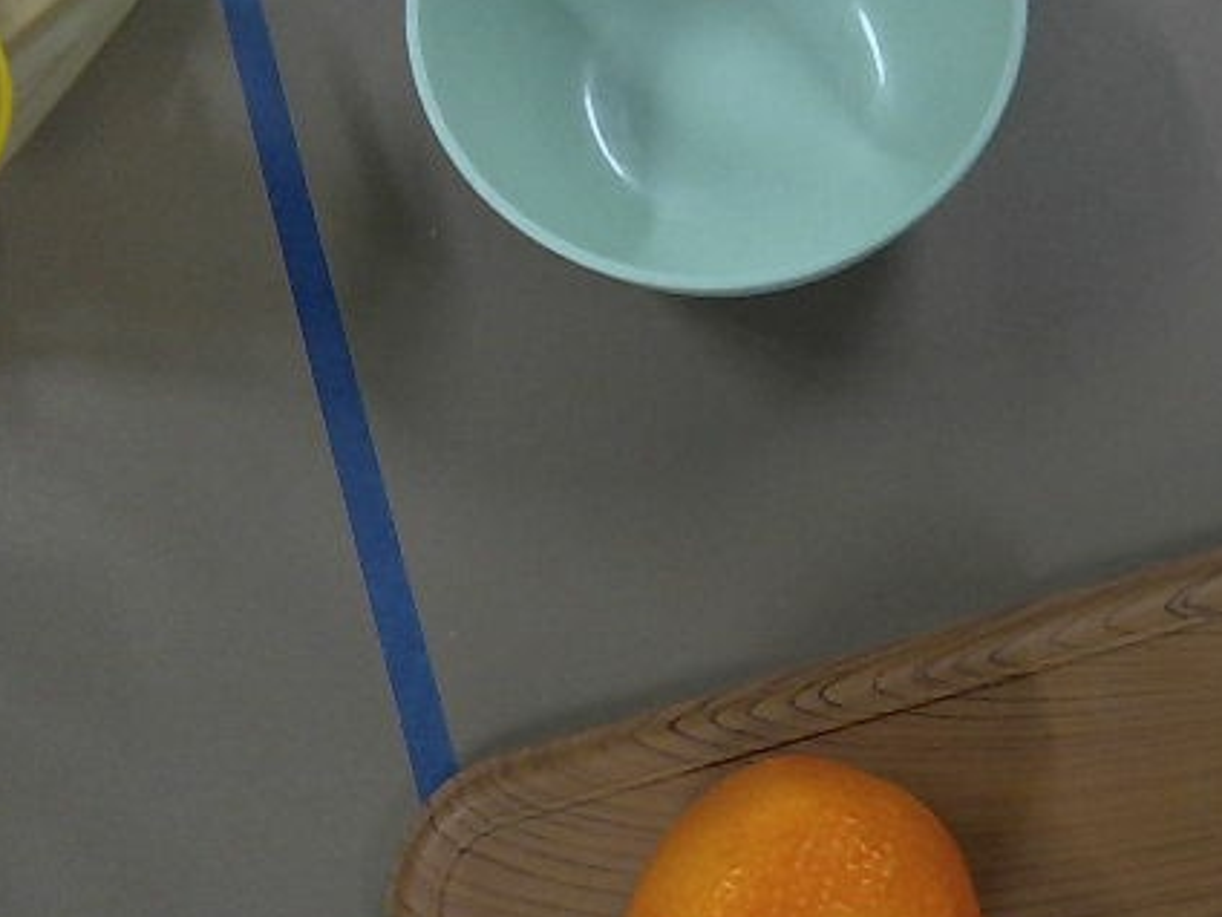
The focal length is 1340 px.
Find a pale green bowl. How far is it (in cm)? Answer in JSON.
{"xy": [716, 7], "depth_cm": 34.3}
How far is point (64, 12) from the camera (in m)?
0.328
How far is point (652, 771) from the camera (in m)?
0.296
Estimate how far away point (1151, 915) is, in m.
0.287
